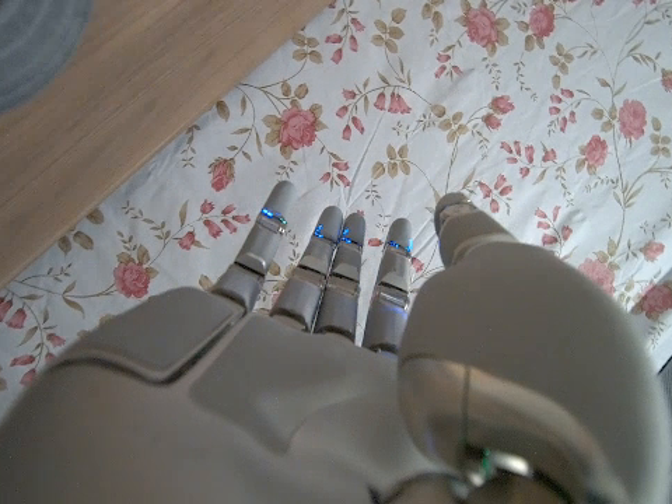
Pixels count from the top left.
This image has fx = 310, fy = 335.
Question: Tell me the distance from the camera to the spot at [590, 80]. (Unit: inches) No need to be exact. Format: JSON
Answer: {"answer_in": 20}

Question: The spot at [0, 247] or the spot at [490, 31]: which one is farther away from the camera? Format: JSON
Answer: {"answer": "spot at [490, 31]"}

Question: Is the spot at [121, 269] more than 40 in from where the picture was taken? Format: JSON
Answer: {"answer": false}

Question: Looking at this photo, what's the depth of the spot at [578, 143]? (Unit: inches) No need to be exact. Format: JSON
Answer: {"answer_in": 20}

